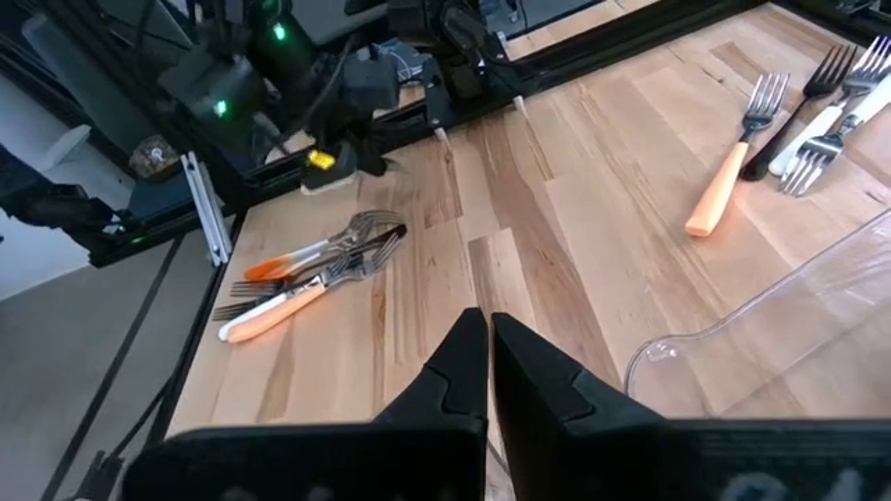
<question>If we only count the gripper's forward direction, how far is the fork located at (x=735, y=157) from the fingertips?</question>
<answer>Counting only the direction the gripper points, the fork located at (x=735, y=157) is ahead of the jaw tips by 287 millimeters.</answer>
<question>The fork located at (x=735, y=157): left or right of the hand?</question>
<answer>The fork located at (x=735, y=157) is positioned to the gripper's right.</answer>
